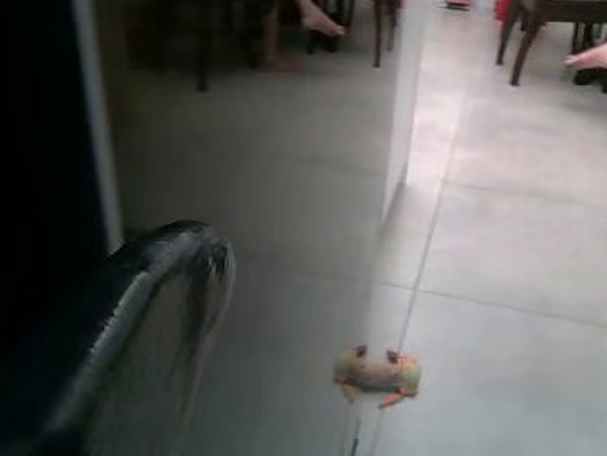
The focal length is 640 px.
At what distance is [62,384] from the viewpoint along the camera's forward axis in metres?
0.07

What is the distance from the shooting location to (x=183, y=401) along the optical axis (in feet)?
0.28

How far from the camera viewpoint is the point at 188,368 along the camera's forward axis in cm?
8.6

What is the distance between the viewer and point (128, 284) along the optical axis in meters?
0.08

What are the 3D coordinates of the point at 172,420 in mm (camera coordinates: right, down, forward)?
(-16, 24, 83)

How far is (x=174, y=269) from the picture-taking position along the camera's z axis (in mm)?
81

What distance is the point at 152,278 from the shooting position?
0.253 feet

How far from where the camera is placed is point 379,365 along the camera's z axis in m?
1.18

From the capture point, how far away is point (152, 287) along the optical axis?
76 millimetres

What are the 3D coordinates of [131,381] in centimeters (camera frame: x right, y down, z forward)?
(-1.8, 1.6, 7.1)

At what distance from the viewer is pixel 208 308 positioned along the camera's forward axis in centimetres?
9.2

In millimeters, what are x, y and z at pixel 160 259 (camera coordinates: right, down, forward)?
(-17, 4, 80)
